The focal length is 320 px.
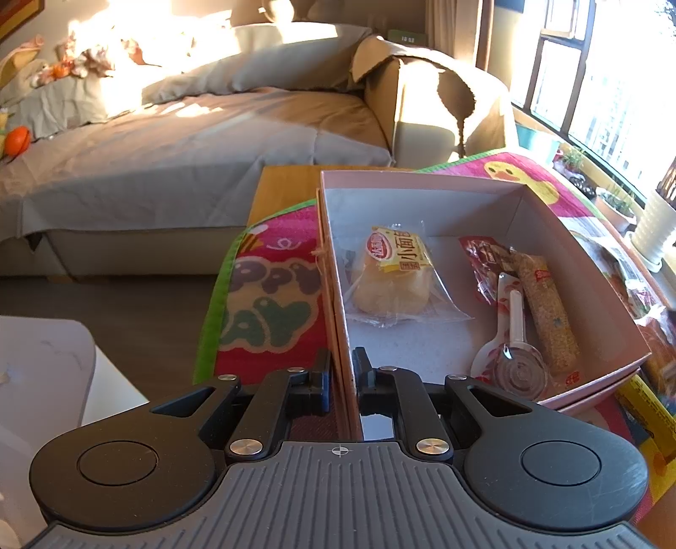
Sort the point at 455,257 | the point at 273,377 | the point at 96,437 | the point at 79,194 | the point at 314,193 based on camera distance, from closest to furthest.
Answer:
the point at 96,437 → the point at 273,377 → the point at 455,257 → the point at 314,193 → the point at 79,194

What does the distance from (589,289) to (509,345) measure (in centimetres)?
7.9

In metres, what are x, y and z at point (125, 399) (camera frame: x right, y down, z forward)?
(-0.319, 0.178, 0.367)

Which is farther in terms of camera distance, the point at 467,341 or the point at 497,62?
the point at 497,62

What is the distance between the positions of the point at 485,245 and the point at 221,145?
0.61 metres

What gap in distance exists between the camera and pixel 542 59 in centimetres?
207.9

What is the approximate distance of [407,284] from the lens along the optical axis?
19.9 centimetres

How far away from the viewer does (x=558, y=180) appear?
42.9cm

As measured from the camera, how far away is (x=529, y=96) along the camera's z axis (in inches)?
97.00

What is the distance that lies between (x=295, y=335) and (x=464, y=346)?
11.2cm

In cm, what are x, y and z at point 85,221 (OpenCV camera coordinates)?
(-70.7, -16.1, 65.9)

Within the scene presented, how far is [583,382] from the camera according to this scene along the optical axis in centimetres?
16.4

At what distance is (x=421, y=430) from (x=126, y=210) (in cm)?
84.2

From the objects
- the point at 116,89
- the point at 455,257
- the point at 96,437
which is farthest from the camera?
the point at 116,89

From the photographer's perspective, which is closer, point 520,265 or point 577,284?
point 577,284

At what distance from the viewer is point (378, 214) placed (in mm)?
254

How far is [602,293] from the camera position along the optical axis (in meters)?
0.16

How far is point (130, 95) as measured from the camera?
91.6 cm

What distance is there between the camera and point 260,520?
0.129 ft

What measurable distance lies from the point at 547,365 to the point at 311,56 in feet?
3.84

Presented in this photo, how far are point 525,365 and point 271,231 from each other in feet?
0.75

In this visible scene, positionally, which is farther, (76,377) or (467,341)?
(76,377)

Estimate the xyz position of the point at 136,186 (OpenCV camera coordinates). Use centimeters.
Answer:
(-48.5, -22.3, 61.8)
